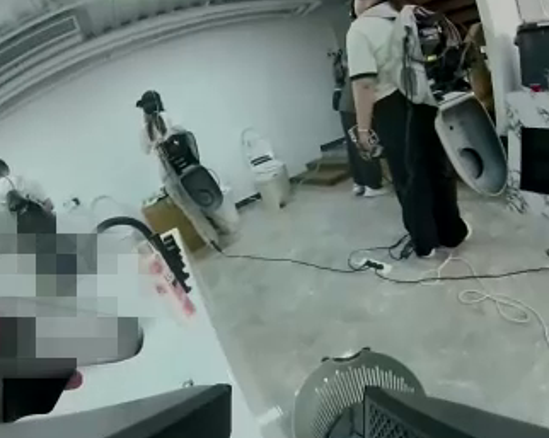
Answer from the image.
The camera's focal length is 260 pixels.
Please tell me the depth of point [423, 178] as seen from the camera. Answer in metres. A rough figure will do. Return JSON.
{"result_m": 1.2}

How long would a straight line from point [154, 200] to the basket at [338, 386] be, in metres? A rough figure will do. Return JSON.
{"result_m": 2.6}

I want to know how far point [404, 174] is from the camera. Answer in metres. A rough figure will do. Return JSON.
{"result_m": 1.2}

